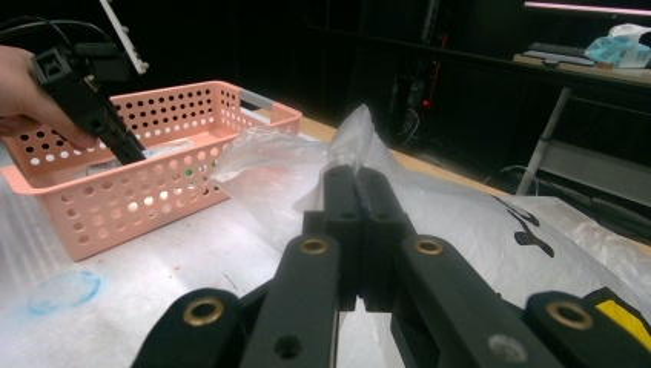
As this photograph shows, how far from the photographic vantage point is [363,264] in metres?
0.08

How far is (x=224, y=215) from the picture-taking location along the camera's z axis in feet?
1.22

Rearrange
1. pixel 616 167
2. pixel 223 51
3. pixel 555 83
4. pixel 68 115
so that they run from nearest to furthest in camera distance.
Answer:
pixel 68 115
pixel 555 83
pixel 223 51
pixel 616 167

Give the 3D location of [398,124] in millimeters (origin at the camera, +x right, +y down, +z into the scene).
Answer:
(445, -357, 2022)

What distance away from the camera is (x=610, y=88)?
0.84m

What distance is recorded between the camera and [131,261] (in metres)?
0.31

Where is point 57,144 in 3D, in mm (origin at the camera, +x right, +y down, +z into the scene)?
(-341, -50, 423)

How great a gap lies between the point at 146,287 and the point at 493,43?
76.14 inches

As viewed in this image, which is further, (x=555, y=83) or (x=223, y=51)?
(x=223, y=51)

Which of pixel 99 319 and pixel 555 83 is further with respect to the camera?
pixel 555 83

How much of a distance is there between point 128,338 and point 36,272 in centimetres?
12.3

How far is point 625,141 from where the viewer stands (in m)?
1.38

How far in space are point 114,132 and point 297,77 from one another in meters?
1.16

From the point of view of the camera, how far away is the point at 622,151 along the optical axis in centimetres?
139.0

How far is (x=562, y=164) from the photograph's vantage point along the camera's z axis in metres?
1.47

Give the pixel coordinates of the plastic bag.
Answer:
(461, 207)

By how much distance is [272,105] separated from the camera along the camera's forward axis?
1.484 ft

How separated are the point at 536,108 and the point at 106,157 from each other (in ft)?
5.57
